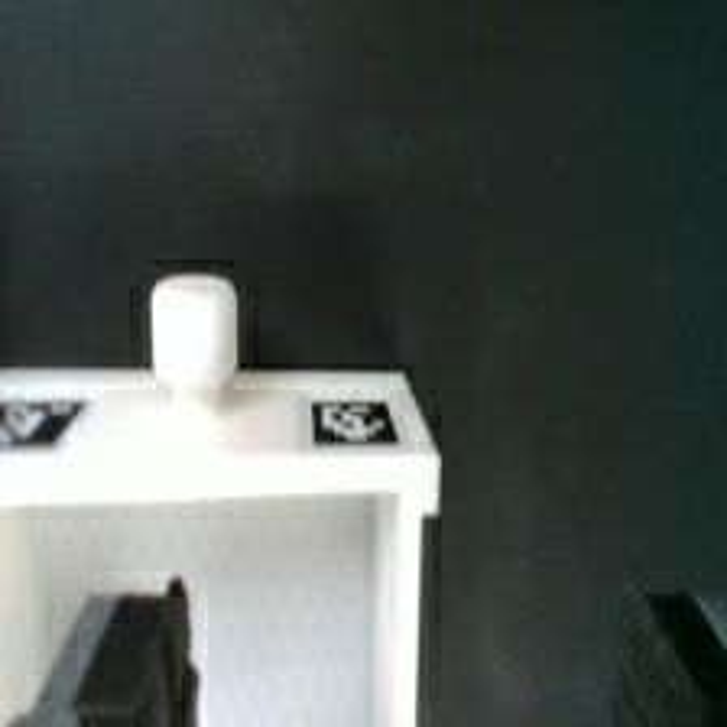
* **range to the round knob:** 118 millimetres
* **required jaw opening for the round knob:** 18 millimetres
